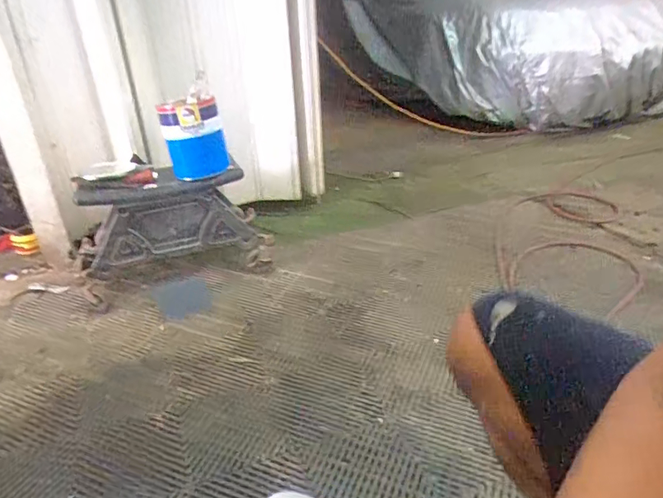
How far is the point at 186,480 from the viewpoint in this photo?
0.896 meters

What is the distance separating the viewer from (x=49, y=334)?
125.0cm

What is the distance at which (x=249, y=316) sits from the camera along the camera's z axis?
130.2 centimetres

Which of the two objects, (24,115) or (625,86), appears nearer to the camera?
(24,115)

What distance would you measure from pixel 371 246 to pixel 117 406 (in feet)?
3.065

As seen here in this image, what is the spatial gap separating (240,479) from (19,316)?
2.798 ft

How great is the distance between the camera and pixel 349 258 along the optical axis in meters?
1.601

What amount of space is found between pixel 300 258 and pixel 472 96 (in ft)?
4.553

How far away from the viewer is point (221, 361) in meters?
1.171

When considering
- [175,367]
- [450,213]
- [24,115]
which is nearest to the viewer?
[175,367]

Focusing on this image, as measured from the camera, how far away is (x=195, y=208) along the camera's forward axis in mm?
1382

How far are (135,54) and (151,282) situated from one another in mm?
665

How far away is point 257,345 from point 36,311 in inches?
26.07

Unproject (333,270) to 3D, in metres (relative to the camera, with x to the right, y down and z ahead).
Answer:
(0.005, 0.066, 1.535)

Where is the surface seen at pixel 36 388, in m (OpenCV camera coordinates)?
(-0.666, 0.315, 1.098)

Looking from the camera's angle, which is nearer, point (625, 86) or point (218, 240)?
point (218, 240)

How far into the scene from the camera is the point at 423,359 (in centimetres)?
113.6

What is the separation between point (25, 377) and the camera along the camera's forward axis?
1.129 m

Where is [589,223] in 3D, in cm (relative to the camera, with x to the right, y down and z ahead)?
(92.6, -9.3, 174.6)

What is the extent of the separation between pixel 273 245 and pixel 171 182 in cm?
34.9

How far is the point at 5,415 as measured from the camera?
3.411 feet

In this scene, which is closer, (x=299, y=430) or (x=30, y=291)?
(x=299, y=430)

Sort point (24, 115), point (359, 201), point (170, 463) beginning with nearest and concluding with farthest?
1. point (170, 463)
2. point (24, 115)
3. point (359, 201)
